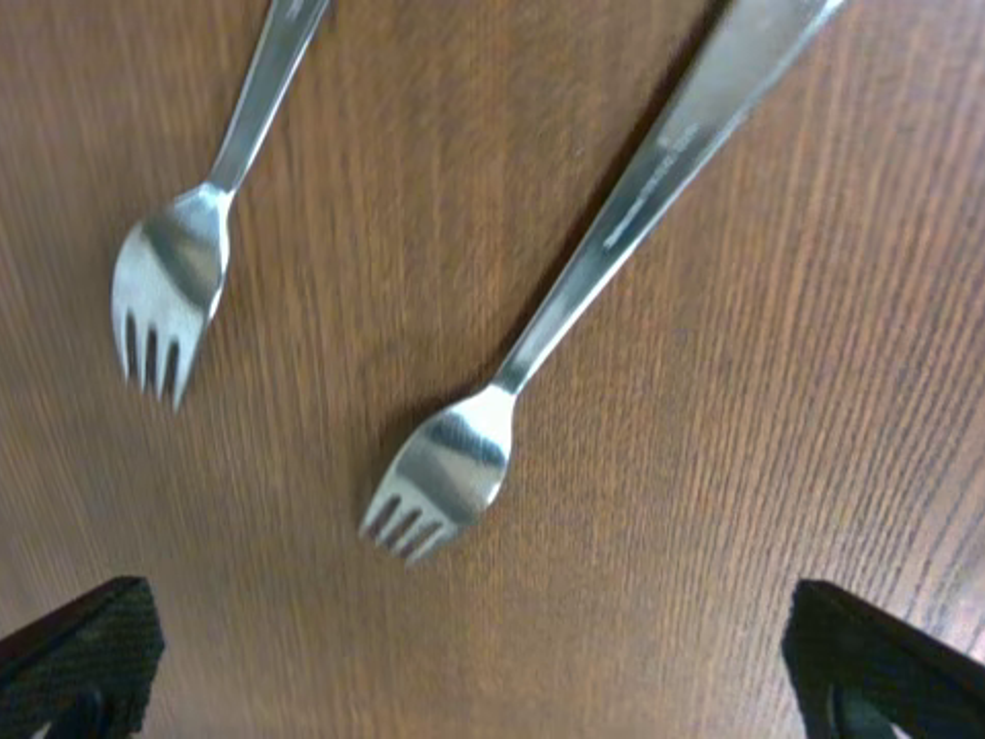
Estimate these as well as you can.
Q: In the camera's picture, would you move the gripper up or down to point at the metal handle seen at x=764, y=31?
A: The gripper should go up.
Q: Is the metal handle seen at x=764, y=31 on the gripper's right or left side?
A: That's right.
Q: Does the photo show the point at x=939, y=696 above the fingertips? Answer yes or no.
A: No.
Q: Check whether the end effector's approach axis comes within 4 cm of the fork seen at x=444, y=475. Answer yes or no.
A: Yes
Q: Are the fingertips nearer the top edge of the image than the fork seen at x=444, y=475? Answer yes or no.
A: No.
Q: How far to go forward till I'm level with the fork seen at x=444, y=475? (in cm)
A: I'd say 7.9 cm.
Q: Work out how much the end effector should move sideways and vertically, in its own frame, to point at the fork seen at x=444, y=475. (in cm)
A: Shift 0.6 cm left and 2.9 cm down.
